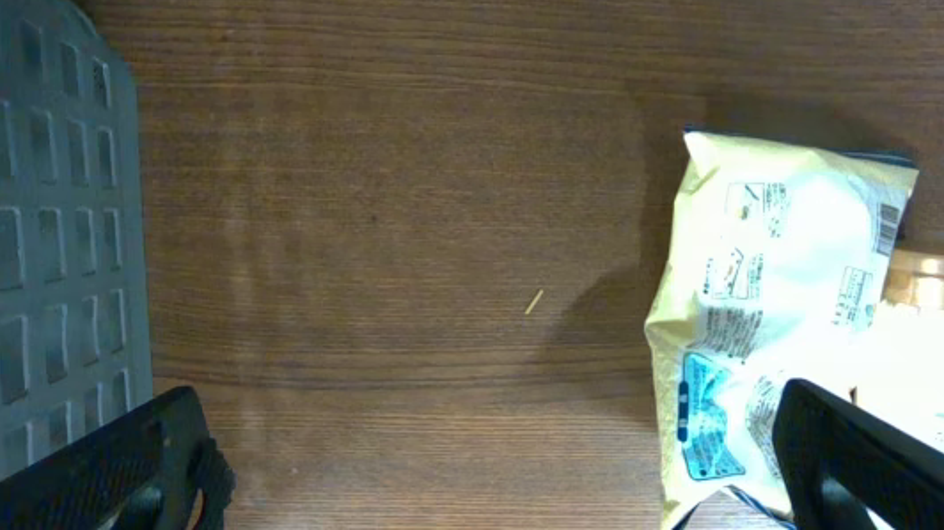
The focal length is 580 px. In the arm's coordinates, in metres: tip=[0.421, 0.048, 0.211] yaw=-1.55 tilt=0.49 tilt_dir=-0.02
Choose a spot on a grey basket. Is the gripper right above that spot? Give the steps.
Grey basket: at (38, 334)
Where the gripper would land: (484, 286)
Offset right in the picture ≈ -0.170 m
Offset up in the picture ≈ -0.010 m
Picture right, in the arm's axes = (cos(yaw), sin(yaw)) = (cos(-1.55), sin(-1.55)) = (0.021, -1.000)
Picture up, in the arm's axes = (-sin(yaw), cos(yaw)) = (1.000, 0.021)
Move = offset right · picture right + offset up · picture up = -0.170 · (0.021, -1.000) + (-0.010) · (1.000, 0.021) = (-0.014, 0.170) m
Goal = tip + move = (0.421, 0.048) + (-0.014, 0.170) = (0.407, 0.218) m
Distance to move = √((-0.014)² + 0.170²) = 0.171 m
Lined up (within 0.02 m)? 0.171 ≥ 0.02, so no
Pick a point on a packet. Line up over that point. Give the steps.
Packet: at (786, 210)
Where the gripper would land: (484, 286)
Offset right in the picture ≈ 0.153 m
Offset up in the picture ≈ 0.044 m
Picture right, in the arm's axes = (cos(yaw), sin(yaw)) = (cos(-1.55), sin(-1.55)) = (0.021, -1.000)
Picture up, in the arm's axes = (-sin(yaw), cos(yaw)) = (1.000, 0.021)
Move = offset right · picture right + offset up · picture up = 0.153 · (0.021, -1.000) + 0.044 · (1.000, 0.021) = (0.047, -0.152) m
Goal = tip + move = (0.421, 0.048) + (0.047, -0.152) = (0.468, -0.104) m
Distance to move = √(0.047² + (-0.152)²) = 0.159 m
Already lined up (within 0.02 m)? 0.159 ≥ 0.02, so no
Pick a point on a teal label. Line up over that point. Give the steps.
Teal label: at (712, 465)
Where the gripper would land: (484, 286)
Offset right in the picture ≈ 0.107 m
Offset up in the picture ≈ -0.077 m
Picture right, in the arm's axes = (cos(yaw), sin(yaw)) = (cos(-1.55), sin(-1.55)) = (0.021, -1.000)
Picture up, in the arm's axes = (-sin(yaw), cos(yaw)) = (1.000, 0.021)
Move = offset right · picture right + offset up · picture up = 0.107 · (0.021, -1.000) + (-0.077) · (1.000, 0.021) = (-0.075, -0.109) m
Goal = tip + move = (0.421, 0.048) + (-0.075, -0.109) = (0.346, -0.061) m
Distance to move = √((-0.075)² + (-0.109)²) = 0.132 m
Already lined up (within 0.02 m)? 0.132 ≥ 0.02, so no
